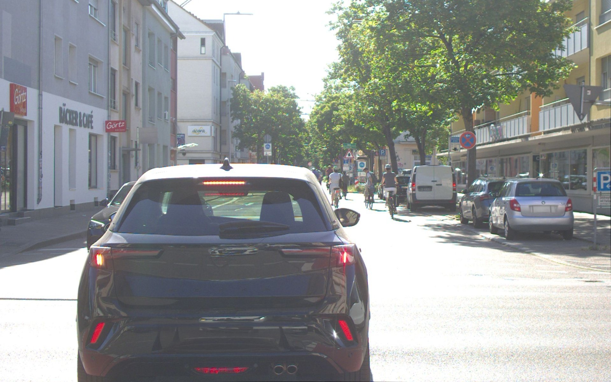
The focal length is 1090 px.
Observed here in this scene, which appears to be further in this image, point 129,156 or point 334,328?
point 129,156

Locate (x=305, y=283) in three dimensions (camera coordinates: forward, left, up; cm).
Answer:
(623, -1, -55)

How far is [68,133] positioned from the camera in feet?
118

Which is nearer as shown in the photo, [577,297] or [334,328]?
[334,328]

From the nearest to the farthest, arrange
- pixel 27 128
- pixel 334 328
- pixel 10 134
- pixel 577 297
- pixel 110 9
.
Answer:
pixel 334 328 < pixel 577 297 < pixel 10 134 < pixel 27 128 < pixel 110 9

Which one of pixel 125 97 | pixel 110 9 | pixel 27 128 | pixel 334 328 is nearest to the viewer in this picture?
pixel 334 328

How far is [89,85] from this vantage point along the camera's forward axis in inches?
1507

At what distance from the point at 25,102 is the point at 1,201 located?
10.8 feet

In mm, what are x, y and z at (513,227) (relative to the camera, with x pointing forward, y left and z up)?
(27264, -5247, -1000)

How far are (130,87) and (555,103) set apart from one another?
18.8m

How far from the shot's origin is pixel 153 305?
20.2 ft

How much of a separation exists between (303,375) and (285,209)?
962 mm

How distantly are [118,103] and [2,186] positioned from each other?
1639cm

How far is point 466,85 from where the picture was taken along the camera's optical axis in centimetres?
3648

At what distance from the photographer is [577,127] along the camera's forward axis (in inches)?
1800

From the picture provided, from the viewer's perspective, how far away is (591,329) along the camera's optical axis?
34.2 feet

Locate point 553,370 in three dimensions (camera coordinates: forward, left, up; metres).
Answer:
(8.24, -1.89, -1.37)

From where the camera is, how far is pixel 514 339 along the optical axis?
9746mm

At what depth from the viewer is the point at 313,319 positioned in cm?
623

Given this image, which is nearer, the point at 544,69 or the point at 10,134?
the point at 10,134

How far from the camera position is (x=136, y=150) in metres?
49.4

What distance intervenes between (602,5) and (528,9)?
777 cm

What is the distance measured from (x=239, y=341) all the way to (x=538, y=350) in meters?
3.82
